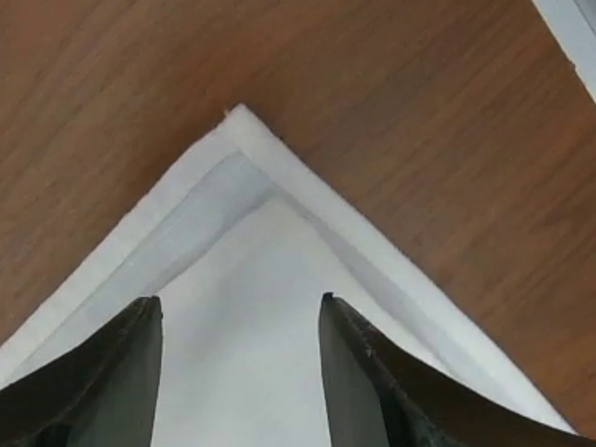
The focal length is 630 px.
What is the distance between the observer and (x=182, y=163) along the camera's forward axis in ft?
0.611

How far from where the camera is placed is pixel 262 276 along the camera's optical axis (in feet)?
0.645

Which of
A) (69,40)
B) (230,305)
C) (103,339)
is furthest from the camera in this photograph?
(230,305)

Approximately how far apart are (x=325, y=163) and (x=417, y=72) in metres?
0.038

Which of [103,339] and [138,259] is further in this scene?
[138,259]

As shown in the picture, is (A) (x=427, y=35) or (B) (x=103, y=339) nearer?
(B) (x=103, y=339)

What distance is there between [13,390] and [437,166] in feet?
0.473

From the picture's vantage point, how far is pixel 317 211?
0.194m

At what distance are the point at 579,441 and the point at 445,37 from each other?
0.470ft

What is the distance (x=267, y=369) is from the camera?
0.203 metres

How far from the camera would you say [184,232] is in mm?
190

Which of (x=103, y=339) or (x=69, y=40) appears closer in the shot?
(x=103, y=339)

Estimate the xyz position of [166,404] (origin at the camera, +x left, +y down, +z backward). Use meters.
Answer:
(0.043, 0.059, -0.201)

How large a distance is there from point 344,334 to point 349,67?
95mm

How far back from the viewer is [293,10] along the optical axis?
0.598ft

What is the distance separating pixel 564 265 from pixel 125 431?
157 millimetres

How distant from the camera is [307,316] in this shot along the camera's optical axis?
20.1 cm

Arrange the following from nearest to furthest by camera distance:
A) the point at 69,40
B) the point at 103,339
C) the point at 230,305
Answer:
1. the point at 103,339
2. the point at 69,40
3. the point at 230,305

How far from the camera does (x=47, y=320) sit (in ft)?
0.625

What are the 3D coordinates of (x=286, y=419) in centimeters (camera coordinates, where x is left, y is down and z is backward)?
(0.4, 6.5, -20.7)

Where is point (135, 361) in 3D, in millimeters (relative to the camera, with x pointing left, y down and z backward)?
(30, 25, -113)

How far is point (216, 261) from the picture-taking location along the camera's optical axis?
0.194 m

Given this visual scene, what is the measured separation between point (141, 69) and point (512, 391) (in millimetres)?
158
